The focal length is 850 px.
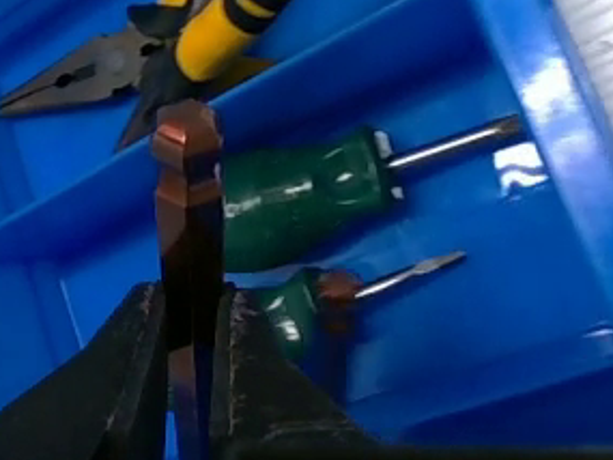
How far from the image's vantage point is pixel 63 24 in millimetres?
291

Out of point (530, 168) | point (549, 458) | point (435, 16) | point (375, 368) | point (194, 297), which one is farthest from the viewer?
point (375, 368)

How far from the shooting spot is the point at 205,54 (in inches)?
8.41

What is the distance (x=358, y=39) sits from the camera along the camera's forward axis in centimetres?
19.2

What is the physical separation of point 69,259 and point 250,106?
11.3cm

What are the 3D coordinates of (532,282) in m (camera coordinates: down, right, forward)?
(0.014, 0.058, 0.225)

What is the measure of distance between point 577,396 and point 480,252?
0.044 metres

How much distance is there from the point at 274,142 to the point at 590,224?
113 millimetres

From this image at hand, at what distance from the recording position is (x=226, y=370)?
10.2 centimetres

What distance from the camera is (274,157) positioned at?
22.9 centimetres

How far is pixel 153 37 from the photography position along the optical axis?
0.262 metres

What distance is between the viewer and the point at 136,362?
0.342 feet

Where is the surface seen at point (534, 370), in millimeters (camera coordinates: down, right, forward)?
(34, 55, 214)

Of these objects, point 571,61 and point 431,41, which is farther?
point 431,41

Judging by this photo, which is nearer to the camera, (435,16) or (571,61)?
(571,61)

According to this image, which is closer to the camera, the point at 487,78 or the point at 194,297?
the point at 194,297

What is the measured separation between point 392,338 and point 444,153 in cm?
5.5

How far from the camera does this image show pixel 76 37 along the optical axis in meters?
0.289

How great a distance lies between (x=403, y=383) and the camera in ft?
0.792

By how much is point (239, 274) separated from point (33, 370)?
0.076 meters

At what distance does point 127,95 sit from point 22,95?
0.131 feet

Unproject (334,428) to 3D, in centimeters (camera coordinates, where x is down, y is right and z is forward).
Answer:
(2.0, 0.3, 8.5)

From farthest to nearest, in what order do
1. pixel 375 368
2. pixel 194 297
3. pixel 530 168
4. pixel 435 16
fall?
pixel 375 368 > pixel 530 168 > pixel 435 16 > pixel 194 297
